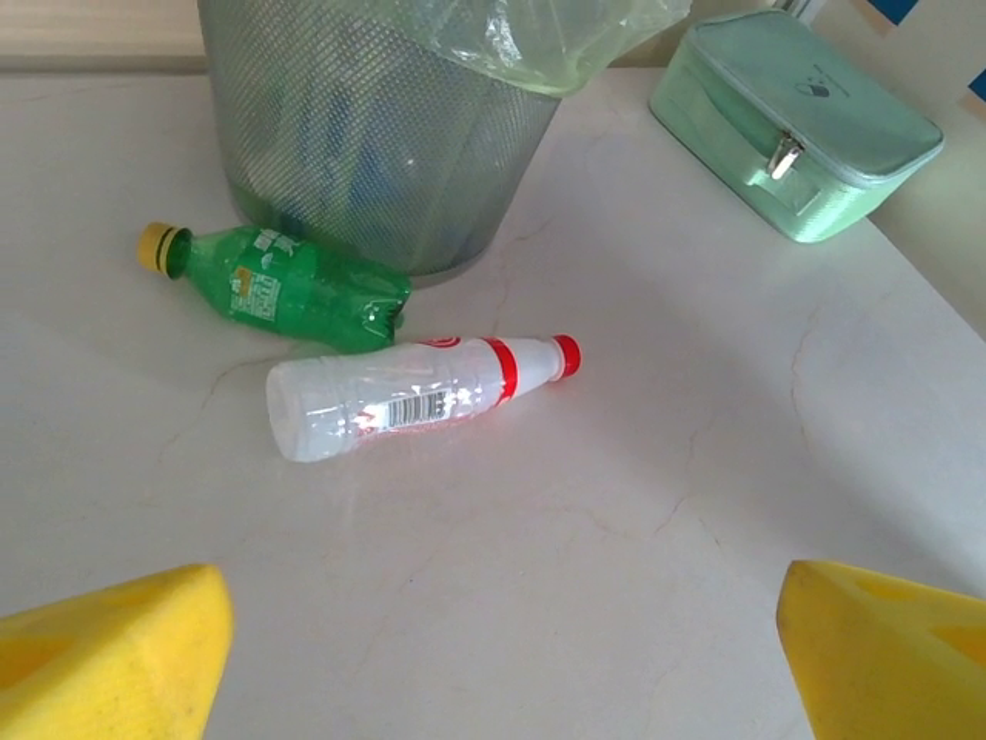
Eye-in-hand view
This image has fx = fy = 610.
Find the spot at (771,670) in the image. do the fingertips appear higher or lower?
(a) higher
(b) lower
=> a
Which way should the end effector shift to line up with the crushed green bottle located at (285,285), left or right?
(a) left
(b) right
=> a
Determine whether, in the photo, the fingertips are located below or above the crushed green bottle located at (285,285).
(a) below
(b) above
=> a
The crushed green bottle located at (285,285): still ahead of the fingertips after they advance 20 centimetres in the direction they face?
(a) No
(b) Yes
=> b
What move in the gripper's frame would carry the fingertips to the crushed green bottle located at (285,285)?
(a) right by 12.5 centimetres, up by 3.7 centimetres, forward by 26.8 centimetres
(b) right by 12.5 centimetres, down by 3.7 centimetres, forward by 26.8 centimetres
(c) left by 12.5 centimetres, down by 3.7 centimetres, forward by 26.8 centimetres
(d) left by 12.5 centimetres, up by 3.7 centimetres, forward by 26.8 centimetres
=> c
